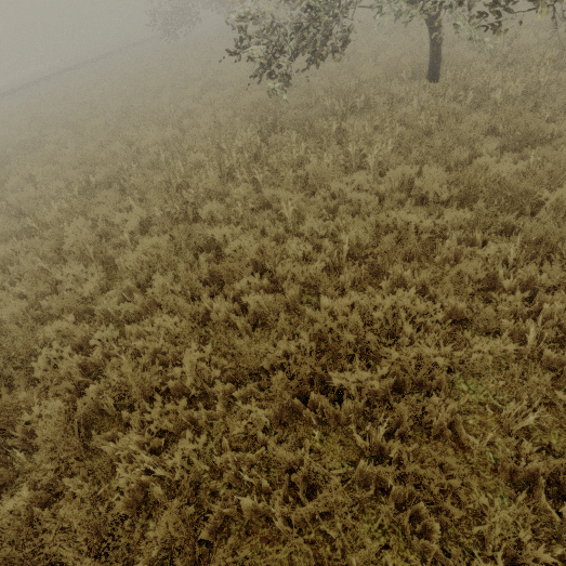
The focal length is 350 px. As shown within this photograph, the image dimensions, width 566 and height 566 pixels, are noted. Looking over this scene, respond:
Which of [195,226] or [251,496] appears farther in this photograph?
[195,226]

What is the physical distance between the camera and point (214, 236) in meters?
6.12

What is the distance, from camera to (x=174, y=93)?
16653mm

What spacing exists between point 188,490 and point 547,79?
1130 centimetres

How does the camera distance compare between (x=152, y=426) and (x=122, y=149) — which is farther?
(x=122, y=149)

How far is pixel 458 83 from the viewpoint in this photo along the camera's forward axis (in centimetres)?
915

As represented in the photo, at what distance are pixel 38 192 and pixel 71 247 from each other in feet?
15.4

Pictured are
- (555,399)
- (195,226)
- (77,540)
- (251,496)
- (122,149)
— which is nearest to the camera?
(77,540)

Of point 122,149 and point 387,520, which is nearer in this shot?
point 387,520

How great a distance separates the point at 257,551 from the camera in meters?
2.94

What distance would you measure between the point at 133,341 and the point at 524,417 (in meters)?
4.75

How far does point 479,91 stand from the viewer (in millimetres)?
9281

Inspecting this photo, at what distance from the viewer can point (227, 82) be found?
53.3ft

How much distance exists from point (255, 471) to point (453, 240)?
419 centimetres

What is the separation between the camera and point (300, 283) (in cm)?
543

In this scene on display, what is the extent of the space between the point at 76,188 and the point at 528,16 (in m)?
17.1

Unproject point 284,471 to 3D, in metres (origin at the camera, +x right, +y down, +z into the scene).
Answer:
(0.00, 1.90, 3.41)

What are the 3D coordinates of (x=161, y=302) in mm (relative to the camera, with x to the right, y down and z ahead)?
(-1802, 297, 5010)

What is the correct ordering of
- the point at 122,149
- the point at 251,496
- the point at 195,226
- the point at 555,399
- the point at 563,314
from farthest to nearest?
the point at 122,149 → the point at 195,226 → the point at 563,314 → the point at 555,399 → the point at 251,496

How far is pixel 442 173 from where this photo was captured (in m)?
6.24

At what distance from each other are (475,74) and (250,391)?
10953 mm
